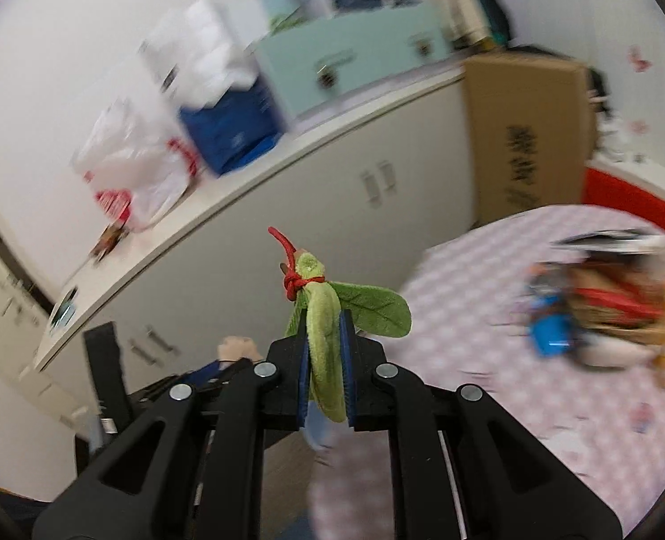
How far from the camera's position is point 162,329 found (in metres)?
0.595

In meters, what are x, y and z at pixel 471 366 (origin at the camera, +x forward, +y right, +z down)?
(0.221, 0.128, 0.091)

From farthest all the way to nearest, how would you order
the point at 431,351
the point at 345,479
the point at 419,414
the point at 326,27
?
the point at 326,27 → the point at 431,351 → the point at 345,479 → the point at 419,414

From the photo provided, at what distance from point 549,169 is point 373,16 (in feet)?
2.512

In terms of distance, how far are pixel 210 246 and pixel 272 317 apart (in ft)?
0.952

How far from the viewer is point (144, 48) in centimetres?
43.5

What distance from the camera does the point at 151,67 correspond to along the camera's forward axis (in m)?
0.491

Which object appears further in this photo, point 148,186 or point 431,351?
point 148,186

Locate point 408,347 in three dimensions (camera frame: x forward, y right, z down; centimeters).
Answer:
(26.1, 7.6, 7.8)

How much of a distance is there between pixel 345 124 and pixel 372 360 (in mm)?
666

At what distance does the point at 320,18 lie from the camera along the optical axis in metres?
0.533

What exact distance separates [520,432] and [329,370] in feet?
0.250

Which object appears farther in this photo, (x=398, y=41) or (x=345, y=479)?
(x=398, y=41)

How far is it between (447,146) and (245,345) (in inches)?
36.44

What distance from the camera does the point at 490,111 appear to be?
2.371ft

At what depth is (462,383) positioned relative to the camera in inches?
8.55

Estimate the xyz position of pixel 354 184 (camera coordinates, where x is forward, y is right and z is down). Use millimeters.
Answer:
(717, 60, -229)

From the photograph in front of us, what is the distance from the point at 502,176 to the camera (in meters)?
0.875

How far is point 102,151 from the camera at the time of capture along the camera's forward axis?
1.406 ft

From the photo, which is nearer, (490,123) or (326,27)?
(326,27)

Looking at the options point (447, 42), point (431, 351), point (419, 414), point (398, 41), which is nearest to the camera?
point (419, 414)

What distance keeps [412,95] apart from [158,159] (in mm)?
750

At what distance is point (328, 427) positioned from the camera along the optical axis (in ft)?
0.752
